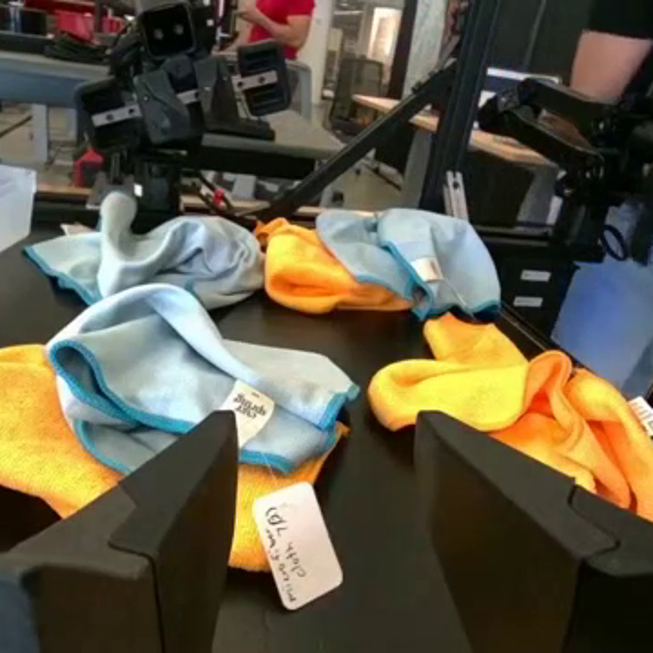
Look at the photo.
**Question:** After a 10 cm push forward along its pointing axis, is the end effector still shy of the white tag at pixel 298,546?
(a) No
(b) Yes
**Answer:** (b)

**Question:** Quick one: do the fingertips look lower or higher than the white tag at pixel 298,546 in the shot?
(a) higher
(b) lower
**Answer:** (a)

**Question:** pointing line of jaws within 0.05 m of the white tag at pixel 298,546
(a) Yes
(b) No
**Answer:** (b)

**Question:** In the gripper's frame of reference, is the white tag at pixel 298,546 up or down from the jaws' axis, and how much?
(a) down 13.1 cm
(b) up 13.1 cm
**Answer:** (a)

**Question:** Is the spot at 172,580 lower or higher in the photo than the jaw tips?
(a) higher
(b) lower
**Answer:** (b)

